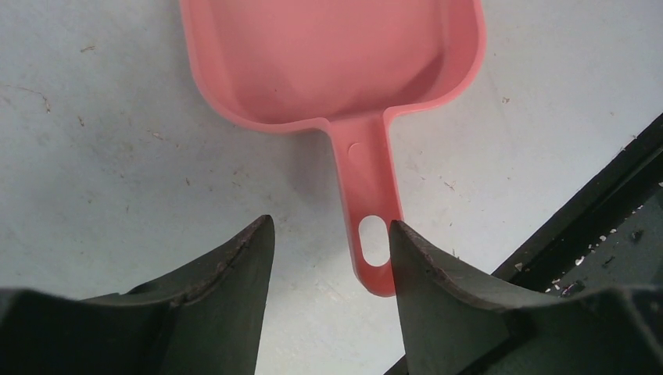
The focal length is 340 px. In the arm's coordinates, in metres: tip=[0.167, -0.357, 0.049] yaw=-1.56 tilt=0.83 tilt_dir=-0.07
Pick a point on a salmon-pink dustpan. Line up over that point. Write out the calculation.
Salmon-pink dustpan: pixel (330, 66)
Where the gripper would land: (324, 217)
Offset right in the picture ≈ 0.004 m
Offset up in the picture ≈ 0.083 m
Picture right, in the arm's axes = (cos(yaw), sin(yaw)) = (cos(-1.56), sin(-1.56)) = (0.011, -1.000)
Picture up, in the arm's axes = (-sin(yaw), cos(yaw)) = (1.000, 0.011)
Move = offset right * picture right + offset up * picture up = 0.004 * (0.011, -1.000) + 0.083 * (1.000, 0.011) = (0.083, -0.003) m
New position = tip + move = (0.167, -0.357) + (0.083, -0.003) = (0.250, -0.360) m
Length of the move = sqrt(0.083^2 + (-0.003)^2) = 0.083 m
Already lined up (within 0.02 m)? 0.083 >= 0.02, so no
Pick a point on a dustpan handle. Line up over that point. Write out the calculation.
Dustpan handle: pixel (357, 134)
Where the gripper would land: (324, 217)
Offset right in the picture ≈ 0.013 m
Offset up in the picture ≈ 0.043 m
Picture right, in the arm's axes = (cos(yaw), sin(yaw)) = (cos(-1.56), sin(-1.56)) = (0.011, -1.000)
Picture up, in the arm's axes = (-sin(yaw), cos(yaw)) = (1.000, 0.011)
Move = offset right * picture right + offset up * picture up = 0.013 * (0.011, -1.000) + 0.043 * (1.000, 0.011) = (0.043, -0.013) m
New position = tip + move = (0.167, -0.357) + (0.043, -0.013) = (0.210, -0.370) m
Length of the move = sqrt(0.043^2 + (-0.013)^2) = 0.045 m
Already lined up (within 0.02 m)? 0.045 >= 0.02, so no
